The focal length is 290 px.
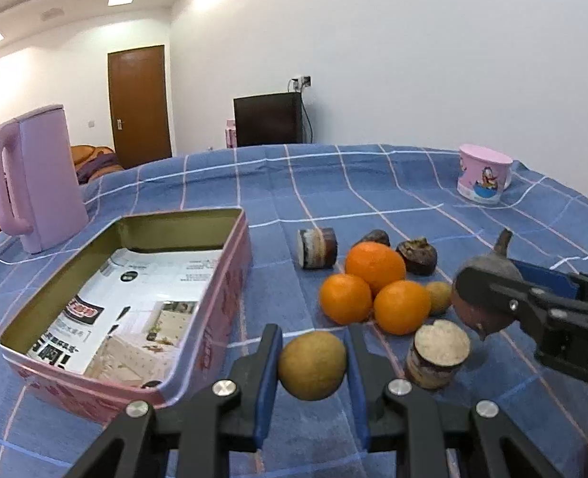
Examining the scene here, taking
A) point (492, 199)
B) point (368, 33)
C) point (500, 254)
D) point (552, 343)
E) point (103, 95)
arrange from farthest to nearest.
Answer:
point (103, 95)
point (368, 33)
point (492, 199)
point (500, 254)
point (552, 343)

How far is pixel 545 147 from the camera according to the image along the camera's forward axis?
722mm

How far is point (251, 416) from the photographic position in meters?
0.067

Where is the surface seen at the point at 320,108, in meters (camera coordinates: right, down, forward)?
(0.150, -0.787, 1.624)

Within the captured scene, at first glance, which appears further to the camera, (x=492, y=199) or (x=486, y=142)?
(x=486, y=142)

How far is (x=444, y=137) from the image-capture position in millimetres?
1079

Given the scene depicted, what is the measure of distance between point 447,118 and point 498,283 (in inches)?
47.38

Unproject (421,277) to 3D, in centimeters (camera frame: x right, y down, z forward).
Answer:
(11.1, 3.3, 23.5)

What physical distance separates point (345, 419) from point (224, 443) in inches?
3.40

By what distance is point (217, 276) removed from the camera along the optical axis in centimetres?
17.5

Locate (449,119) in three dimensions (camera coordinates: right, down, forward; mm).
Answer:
(647, -520, 1032)

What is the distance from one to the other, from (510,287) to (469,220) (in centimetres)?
25.4

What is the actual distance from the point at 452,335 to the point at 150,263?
0.270 metres

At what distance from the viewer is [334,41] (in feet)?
4.425

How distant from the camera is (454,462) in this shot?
0.304 ft

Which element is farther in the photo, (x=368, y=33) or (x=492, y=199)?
(x=368, y=33)

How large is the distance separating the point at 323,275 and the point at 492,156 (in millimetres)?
387

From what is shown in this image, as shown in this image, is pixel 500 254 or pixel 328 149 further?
pixel 328 149

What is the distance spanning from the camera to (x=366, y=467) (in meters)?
0.098

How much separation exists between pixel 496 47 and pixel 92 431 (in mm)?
1376

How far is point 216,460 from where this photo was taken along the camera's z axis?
0.049 meters

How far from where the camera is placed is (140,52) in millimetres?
3146

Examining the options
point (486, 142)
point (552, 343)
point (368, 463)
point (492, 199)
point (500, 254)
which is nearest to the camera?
point (552, 343)
